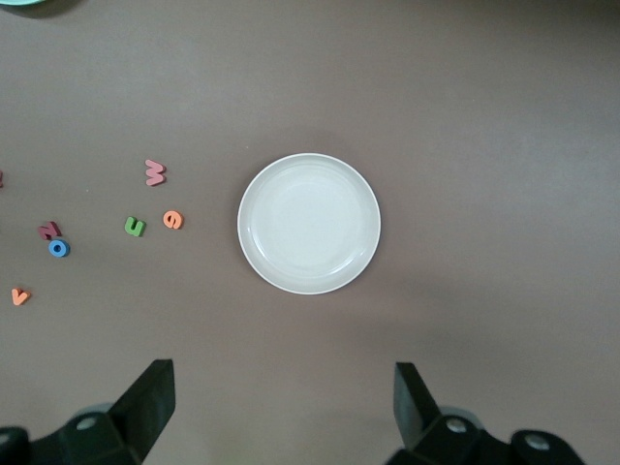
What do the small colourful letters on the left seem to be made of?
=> Probably plastic or foam
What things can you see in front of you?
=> A white plate, several small colourful letters, part of a light teal object at the top-left corner, and two black gripper fingers on a grey-brown surface.
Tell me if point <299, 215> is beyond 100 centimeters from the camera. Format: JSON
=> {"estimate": false}
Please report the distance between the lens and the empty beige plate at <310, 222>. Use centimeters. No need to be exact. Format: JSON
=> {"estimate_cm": 54}
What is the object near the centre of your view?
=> A round white plate
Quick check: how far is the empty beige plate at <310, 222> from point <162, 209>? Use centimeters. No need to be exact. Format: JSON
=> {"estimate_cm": 22}
